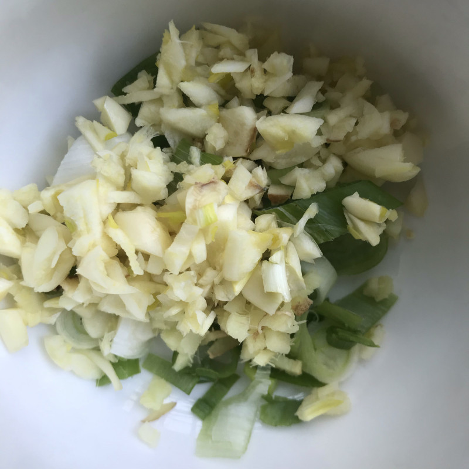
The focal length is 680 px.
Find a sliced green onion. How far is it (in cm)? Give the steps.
Location: (330, 208)
Opposite edges: (255, 213), (393, 197)
Span in pixels = sqrt((393 - 255)**2 + (213 - 197)**2) = 139 px
Physical span ~ 2.5 cm
Depth = focal length * physical span / span in pixels = 680 * 2.5 / 139 = 12.2 cm
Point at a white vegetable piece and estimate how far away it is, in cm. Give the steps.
Location: (383, 163)
Opposite edges: (343, 156), (420, 170)
Span in pixels = sqrt((420 - 343)**2 + (170 - 156)**2) = 78 px
Physical span ~ 1.4 cm
Depth = focal length * physical span / span in pixels = 680 * 1.4 / 78 = 12.2 cm
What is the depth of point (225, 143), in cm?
12.5
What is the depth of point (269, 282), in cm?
11.8
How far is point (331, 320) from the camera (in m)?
0.135
